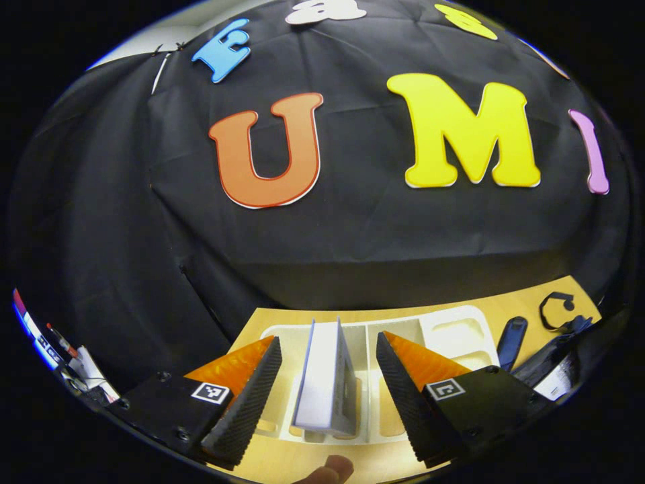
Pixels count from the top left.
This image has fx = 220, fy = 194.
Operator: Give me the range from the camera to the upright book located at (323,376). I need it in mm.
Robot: 160
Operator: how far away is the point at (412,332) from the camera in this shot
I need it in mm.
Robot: 280
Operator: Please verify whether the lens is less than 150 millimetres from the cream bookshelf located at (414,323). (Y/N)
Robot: N.
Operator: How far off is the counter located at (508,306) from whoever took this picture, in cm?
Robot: 39
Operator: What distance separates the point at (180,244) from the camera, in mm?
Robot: 583
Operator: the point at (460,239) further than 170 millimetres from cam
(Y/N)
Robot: Y.
